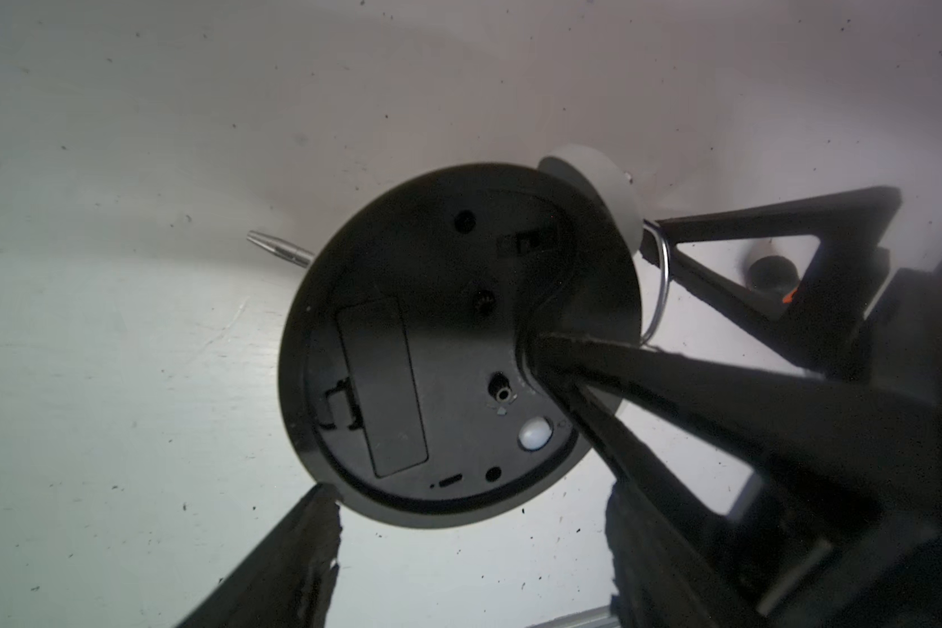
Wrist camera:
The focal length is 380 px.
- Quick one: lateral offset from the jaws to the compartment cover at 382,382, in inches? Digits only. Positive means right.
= -1.0
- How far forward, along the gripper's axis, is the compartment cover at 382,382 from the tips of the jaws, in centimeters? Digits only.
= 2.2
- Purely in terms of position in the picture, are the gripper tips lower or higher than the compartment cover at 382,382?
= lower
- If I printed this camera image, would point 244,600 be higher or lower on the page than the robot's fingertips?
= lower
